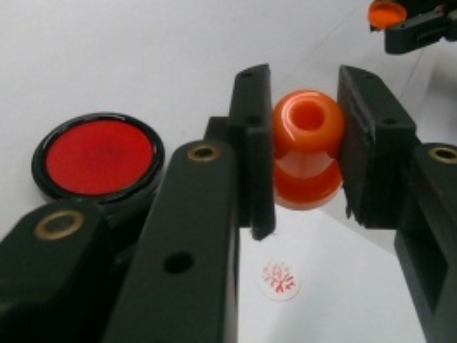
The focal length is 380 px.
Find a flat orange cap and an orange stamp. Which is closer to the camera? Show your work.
Flat orange cap: pixel (386, 14), depth ≈ 27.3 cm
Orange stamp: pixel (306, 141), depth ≈ 9.5 cm
Comparison: 9.5 < 27.3
Closer to the camera: orange stamp
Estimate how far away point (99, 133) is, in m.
0.223
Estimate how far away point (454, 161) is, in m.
0.071
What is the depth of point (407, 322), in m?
0.193
